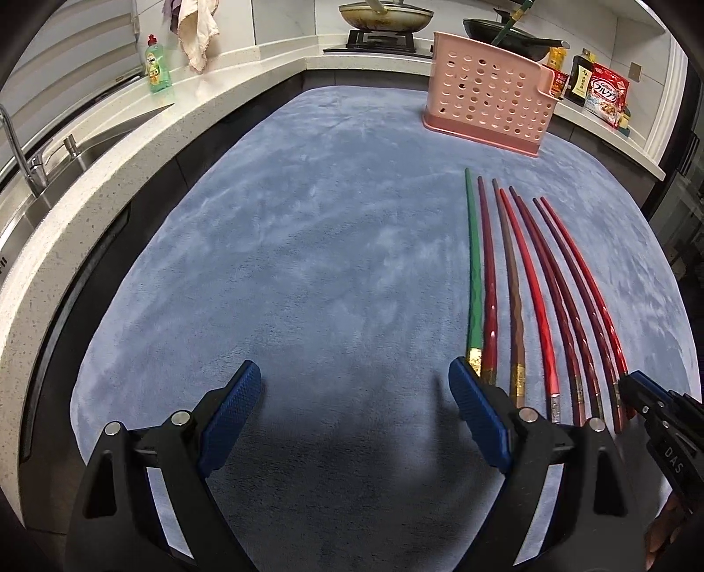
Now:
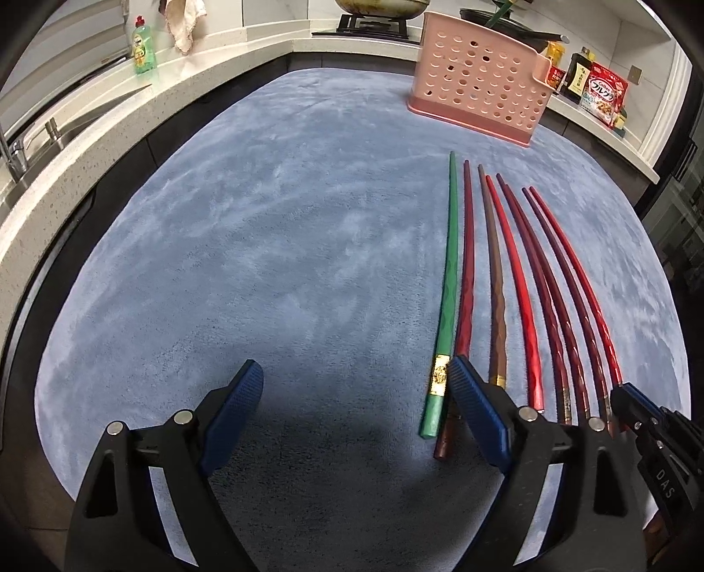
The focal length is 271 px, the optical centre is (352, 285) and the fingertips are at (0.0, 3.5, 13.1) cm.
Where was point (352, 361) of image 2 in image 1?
[396, 355]
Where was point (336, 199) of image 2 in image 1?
[371, 216]
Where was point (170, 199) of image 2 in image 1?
[212, 217]
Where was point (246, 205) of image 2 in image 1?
[288, 222]
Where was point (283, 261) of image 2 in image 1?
[330, 272]
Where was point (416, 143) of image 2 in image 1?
[435, 161]
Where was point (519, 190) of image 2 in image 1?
[531, 200]
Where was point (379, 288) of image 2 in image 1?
[414, 294]
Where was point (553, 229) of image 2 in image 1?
[562, 235]
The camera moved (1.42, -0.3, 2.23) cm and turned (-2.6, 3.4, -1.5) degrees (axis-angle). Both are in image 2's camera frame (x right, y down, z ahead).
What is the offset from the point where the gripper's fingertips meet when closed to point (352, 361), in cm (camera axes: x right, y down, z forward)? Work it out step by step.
Same point in image 1: (396, 355)
Lens distortion: small
Without the rotation = (396, 355) rotated by (2.6, -3.4, 1.5) degrees = (378, 342)
Parallax in x = 378 - 352 = 26 px
Pixels from centre = 378 - 352 = 26 px
Depth = (focal length * move right - pixels from centre * move ahead) / parallax = (271 * 1.42 - 26 * 2.23) / 26 = (384.82 - 57.98) / 26 = 326.84 / 26 = 12.6 cm
Right of the camera = (x - centre x) * depth / focal length = (352 - 352) * 12.6 / 271 = 0.0 cm
Down from the camera = (y - centre y) * depth / focal length = (361 - 285) * 12.6 / 271 = 3.5 cm
From the fingertips = (right, down, depth) - fingertips = (0.0, 3.5, 12.6) - (0.0, 3.5, 13.1) = (0.0, 0.0, -0.5) cm
Would the fingertips close on that exact spot? yes
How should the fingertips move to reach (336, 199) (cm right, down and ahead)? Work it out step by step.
Same point in image 1: (371, 216)
Lens distortion: small
Without the rotation = (371, 216) rotated by (2.6, -3.4, 1.5) degrees = (357, 203)
Parallax in x = 357 - 336 = 21 px
Pixels from centre = 357 - 352 = 5 px
Depth = (focal length * move right - pixels from centre * move ahead) / parallax = (271 * 1.42 - 5 * 2.23) / 21 = (384.82 - 11.15) / 21 = 373.67 / 21 = 17.8 cm
Right of the camera: about -1.1 cm
Down from the camera: about -5.8 cm
From the fingertips = (right, down, depth) - fingertips = (-1.1, -5.8, 17.8) - (0.0, 3.5, 13.1) = (-1.1, -9.3, 4.7) cm
Would the fingertips close on that exact spot? no
